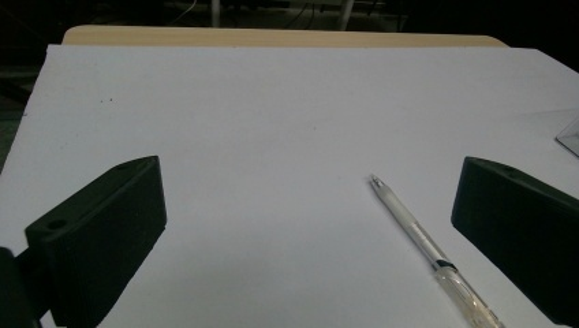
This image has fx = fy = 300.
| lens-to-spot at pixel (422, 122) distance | 34 cm |
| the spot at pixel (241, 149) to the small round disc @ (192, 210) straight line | not in the image |
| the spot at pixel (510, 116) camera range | 38 cm |
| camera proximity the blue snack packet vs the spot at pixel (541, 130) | not found |
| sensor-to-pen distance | 22 cm |
